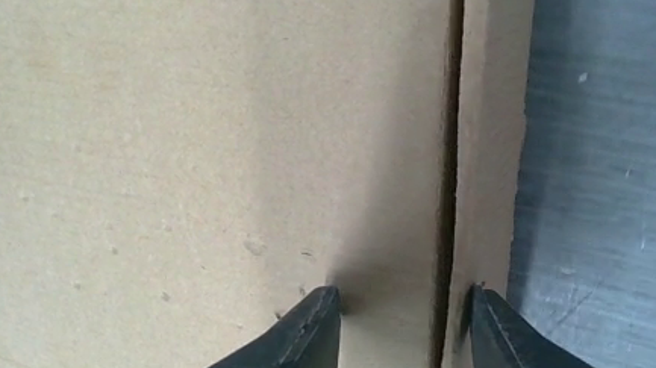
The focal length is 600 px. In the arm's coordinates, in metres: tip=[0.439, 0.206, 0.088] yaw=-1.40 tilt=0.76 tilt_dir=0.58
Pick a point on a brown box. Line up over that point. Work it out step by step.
Brown box: pixel (229, 77)
Spot straight below the gripper: (399, 296)
Offset right in the picture ≈ -0.040 m
Offset up in the picture ≈ 0.054 m
Picture right, in the arm's axes = (cos(yaw), sin(yaw)) = (cos(-1.40), sin(-1.40)) = (0.170, -0.985)
Picture up, in the arm's axes = (-sin(yaw), cos(yaw)) = (0.985, 0.170)
Move = offset right · picture right + offset up · picture up = -0.040 · (0.170, -0.985) + 0.054 · (0.985, 0.170) = (0.046, 0.049) m
New position = tip + move = (0.439, 0.206) + (0.046, 0.049) = (0.485, 0.255) m
Distance to move = √(0.046² + 0.049²) = 0.067 m
Already lined up (within 0.02 m)? 0.067 ≥ 0.02, so no
